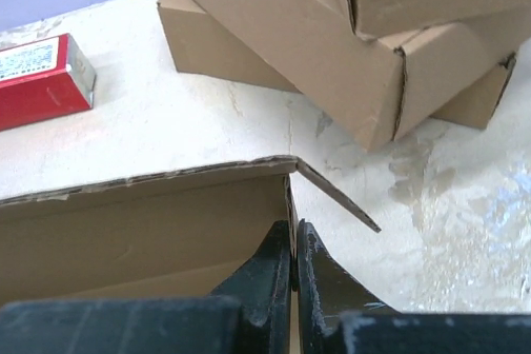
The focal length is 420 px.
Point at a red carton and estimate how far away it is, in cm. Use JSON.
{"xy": [40, 80], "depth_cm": 31.5}
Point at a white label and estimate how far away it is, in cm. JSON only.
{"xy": [38, 57], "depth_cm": 32.5}
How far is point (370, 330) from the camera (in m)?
0.033
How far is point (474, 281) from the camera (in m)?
0.239
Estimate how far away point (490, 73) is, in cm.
25.1
